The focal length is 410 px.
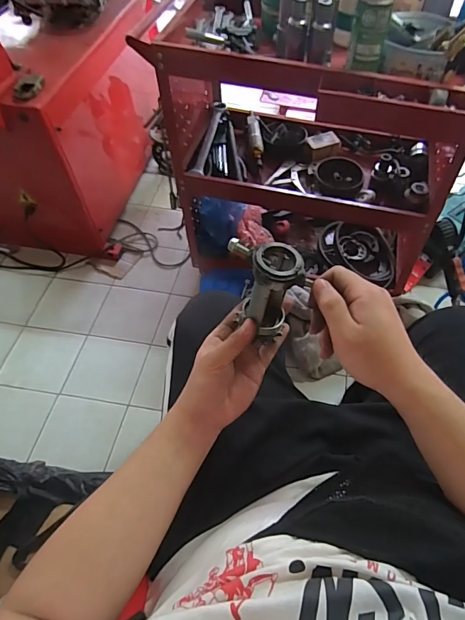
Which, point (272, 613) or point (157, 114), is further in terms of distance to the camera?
point (157, 114)

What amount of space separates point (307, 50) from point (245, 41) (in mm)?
138

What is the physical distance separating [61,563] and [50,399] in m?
0.893

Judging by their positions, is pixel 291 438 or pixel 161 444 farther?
pixel 291 438

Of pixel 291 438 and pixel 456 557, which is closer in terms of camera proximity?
pixel 456 557

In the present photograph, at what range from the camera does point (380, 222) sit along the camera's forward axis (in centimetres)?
141.4

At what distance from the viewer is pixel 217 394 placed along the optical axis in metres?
0.450

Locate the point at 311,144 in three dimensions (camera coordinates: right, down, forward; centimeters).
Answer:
(23.7, -47.9, 120.0)

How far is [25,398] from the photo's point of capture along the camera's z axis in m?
1.208

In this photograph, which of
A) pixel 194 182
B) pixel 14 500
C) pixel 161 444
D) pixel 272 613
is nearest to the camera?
pixel 272 613

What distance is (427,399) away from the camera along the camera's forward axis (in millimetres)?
333

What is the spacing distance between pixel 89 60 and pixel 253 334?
1.196 meters

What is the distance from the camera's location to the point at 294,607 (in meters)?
0.270

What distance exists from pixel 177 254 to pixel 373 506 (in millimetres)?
1320

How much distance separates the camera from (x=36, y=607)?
36.0cm

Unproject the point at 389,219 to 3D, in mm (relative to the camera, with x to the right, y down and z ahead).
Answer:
(552, -312, 1388)

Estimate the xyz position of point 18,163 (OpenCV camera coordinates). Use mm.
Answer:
(-608, -416, 1266)

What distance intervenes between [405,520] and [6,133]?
4.344 feet

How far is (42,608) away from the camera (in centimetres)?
35.8

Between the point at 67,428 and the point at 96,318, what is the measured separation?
1.203 feet

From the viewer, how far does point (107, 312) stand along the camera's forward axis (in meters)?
1.373

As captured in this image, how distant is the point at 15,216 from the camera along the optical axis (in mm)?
1457

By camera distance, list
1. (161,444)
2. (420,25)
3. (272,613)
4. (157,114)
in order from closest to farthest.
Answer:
(272,613)
(161,444)
(420,25)
(157,114)
